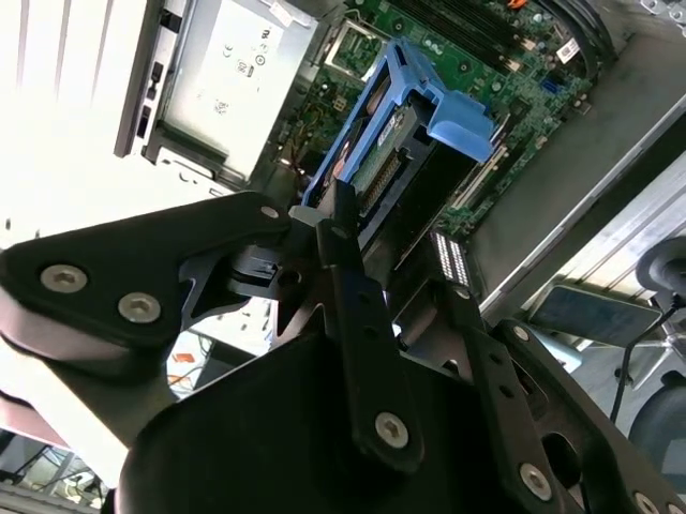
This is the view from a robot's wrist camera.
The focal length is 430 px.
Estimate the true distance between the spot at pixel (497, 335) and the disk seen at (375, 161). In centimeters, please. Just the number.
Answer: 6.8
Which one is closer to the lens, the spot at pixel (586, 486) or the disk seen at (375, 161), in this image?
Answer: spot at pixel (586, 486)
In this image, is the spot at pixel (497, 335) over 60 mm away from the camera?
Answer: Yes
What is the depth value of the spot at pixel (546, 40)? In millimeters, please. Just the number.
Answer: 389
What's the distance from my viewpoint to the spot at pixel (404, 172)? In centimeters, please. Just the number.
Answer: 13.1
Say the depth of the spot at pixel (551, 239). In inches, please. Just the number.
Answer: 13.4
